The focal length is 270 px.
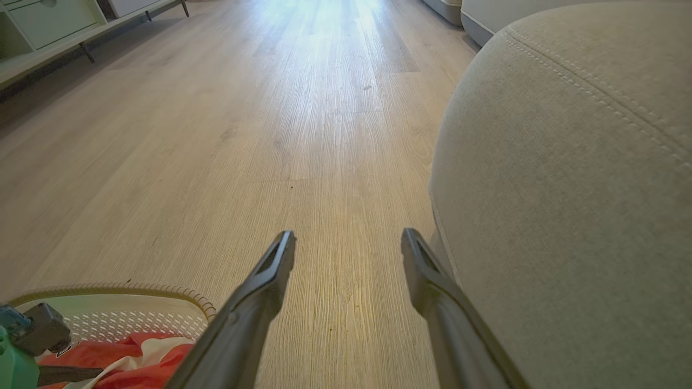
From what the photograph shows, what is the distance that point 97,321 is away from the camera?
0.296 metres

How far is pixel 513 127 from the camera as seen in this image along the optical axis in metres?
0.202

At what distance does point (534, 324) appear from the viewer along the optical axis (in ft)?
0.570

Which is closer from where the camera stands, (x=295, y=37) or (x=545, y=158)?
(x=545, y=158)

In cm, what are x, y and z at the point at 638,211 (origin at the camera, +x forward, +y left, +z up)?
(11.7, -13.3, -0.7)

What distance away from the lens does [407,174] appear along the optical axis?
0.620 metres

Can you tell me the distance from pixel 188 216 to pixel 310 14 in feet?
6.189

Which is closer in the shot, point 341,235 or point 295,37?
point 341,235

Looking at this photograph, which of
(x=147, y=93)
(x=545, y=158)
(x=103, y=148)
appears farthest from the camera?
(x=147, y=93)

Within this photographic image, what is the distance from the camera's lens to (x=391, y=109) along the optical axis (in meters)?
0.846

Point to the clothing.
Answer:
(140, 362)

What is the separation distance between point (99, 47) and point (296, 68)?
1557mm

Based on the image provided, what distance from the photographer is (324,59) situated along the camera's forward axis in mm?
1209

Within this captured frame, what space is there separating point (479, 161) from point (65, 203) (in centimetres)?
89.4

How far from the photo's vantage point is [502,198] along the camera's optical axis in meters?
0.210

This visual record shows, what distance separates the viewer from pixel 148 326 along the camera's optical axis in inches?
11.89

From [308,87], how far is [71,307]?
35.65 inches

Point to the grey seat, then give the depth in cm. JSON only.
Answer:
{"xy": [567, 188], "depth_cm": 15.3}

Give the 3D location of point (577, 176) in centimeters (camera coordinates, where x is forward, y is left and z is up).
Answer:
(14.8, -13.0, 1.1)
